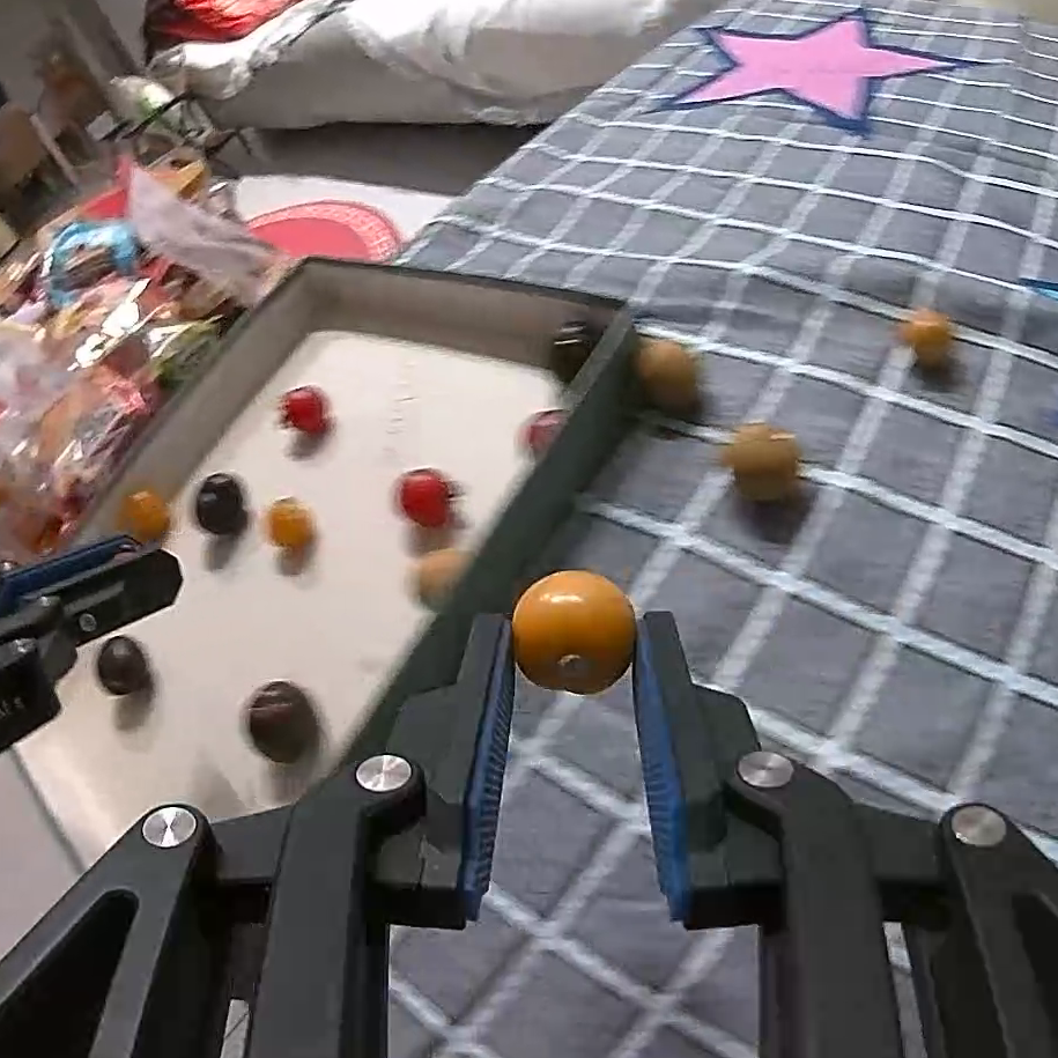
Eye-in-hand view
From the viewpoint of the camera, is the small round orange fruit at (572, 630) to the right or left of the grey checked star-patterned cloth at (992, 596)?
[a] right
[b] left
Answer:
[b] left
Would carrying the grey checked star-patterned cloth at (992, 596) to the small round orange fruit at (572, 630) move it farther from the camera or closer to the camera?
[a] farther
[b] closer
Answer:
[b] closer
Is the small round orange fruit at (572, 630) narrow enough to fit between fingers with a 1.6 in opening?
[a] No
[b] Yes
Answer:
[b] Yes
